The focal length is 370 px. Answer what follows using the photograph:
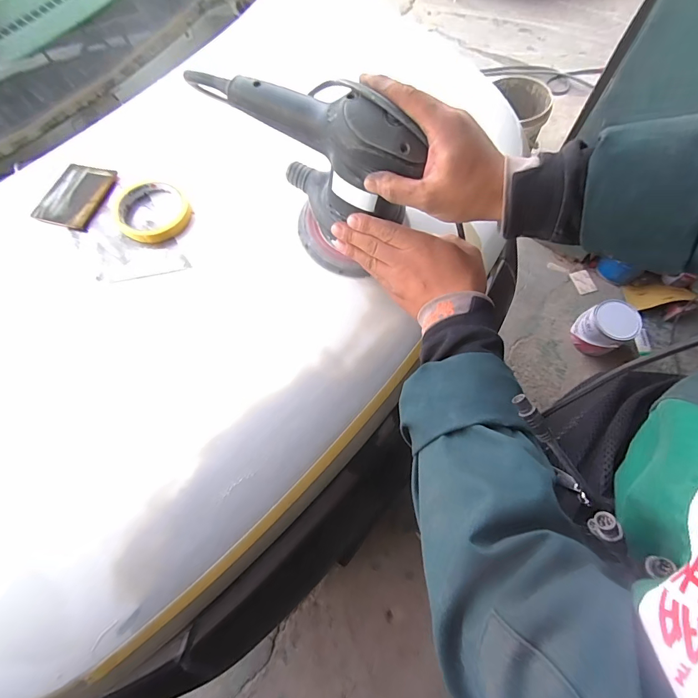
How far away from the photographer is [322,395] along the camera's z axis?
1.406ft

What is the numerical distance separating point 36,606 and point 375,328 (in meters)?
0.44

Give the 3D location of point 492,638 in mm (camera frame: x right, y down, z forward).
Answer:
(71, 142, 179)

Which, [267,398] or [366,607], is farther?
[366,607]

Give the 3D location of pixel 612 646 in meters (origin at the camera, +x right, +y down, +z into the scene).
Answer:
(0.108, 0.122, 0.150)

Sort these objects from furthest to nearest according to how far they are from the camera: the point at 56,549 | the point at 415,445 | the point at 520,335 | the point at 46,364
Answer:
1. the point at 520,335
2. the point at 46,364
3. the point at 56,549
4. the point at 415,445

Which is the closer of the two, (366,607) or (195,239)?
(195,239)

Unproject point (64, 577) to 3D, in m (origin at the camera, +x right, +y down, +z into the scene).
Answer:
(-0.281, 0.225, 0.360)

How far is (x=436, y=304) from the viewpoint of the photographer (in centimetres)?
37.4

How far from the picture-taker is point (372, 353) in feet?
1.44

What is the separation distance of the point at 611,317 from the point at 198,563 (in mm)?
1404

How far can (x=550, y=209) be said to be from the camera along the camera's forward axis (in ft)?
1.02

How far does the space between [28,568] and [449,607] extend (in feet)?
1.37

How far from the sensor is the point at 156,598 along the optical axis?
0.37 metres

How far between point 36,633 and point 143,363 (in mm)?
271

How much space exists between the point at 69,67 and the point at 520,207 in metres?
0.75

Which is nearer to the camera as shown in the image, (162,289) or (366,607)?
(162,289)

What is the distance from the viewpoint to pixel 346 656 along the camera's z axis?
1.10m

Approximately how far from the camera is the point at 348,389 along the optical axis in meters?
0.43

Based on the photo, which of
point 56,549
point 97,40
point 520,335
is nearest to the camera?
point 56,549

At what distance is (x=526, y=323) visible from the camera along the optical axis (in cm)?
145.0

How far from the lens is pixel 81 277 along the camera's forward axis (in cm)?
45.0

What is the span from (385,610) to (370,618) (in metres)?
0.05
